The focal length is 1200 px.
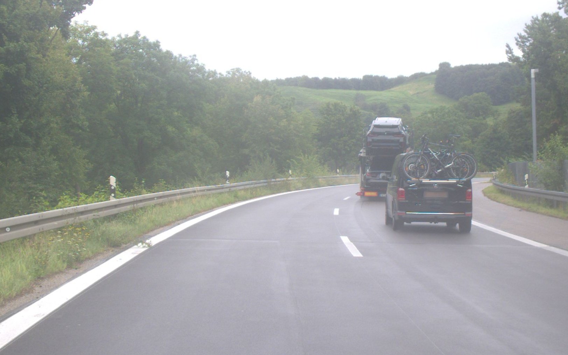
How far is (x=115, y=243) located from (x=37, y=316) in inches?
365

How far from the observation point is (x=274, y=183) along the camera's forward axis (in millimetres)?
64630

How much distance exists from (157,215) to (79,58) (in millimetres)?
39652

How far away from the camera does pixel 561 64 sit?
224ft

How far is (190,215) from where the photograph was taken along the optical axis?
33195 mm

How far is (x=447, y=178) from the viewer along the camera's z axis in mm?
27506

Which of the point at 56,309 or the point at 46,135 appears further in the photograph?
the point at 46,135

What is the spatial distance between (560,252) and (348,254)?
4.67 m

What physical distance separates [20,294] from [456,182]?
15499mm

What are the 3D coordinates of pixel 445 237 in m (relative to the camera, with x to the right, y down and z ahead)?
(3.68, 1.36, 27.45)

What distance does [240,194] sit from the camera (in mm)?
51174

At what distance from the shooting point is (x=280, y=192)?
2496 inches

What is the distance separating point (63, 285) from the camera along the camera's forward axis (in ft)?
49.7

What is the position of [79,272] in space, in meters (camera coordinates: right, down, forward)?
(-2.90, 1.33, 16.90)

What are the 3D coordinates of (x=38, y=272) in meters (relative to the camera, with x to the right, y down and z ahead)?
(-3.12, 1.20, 15.15)

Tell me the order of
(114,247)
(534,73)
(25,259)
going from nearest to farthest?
1. (25,259)
2. (114,247)
3. (534,73)

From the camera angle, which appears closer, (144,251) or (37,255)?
(37,255)

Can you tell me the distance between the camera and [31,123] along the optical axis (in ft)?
101

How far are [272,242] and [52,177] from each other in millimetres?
24085

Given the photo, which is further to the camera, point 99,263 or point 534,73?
point 534,73

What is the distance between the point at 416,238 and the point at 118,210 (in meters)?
6.70

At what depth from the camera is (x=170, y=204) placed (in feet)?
111

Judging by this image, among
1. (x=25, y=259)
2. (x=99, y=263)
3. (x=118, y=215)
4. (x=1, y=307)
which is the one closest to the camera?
(x=1, y=307)
